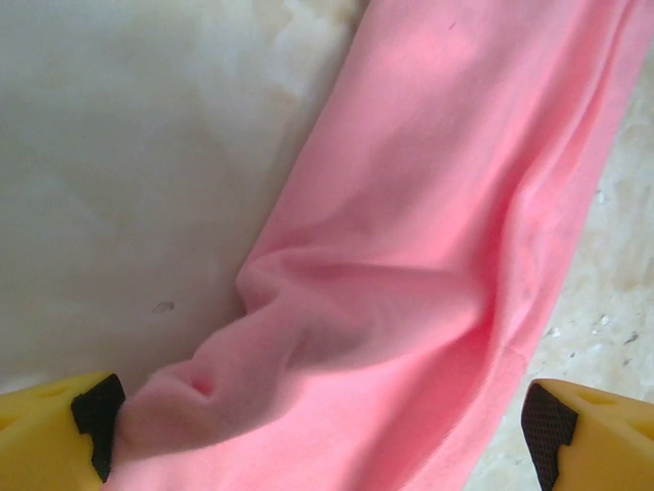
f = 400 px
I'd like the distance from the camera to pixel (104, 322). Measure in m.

0.110 m

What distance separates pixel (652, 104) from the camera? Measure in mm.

234 mm

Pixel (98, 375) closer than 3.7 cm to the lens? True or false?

false

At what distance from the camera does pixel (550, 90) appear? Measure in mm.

184 mm

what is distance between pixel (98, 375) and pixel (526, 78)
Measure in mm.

193 mm

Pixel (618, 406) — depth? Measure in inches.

3.0 in

